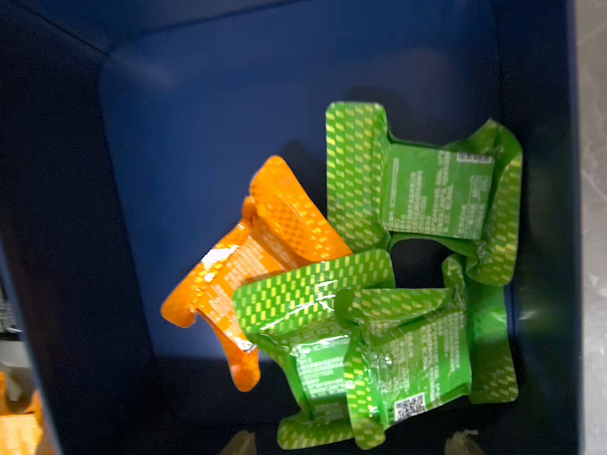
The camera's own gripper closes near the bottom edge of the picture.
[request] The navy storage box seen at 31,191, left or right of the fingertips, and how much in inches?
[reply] I'd say 4.6 inches to the left.
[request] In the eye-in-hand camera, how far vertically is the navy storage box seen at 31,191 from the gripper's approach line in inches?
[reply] Should be 2.3 inches up.
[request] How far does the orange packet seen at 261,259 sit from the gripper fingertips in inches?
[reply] The gap is 3.3 inches.
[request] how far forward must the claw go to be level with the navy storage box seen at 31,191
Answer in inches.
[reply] I'd say 2.1 inches.
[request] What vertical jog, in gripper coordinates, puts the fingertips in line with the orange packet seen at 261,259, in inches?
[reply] The gripper should go 1.0 inches up.
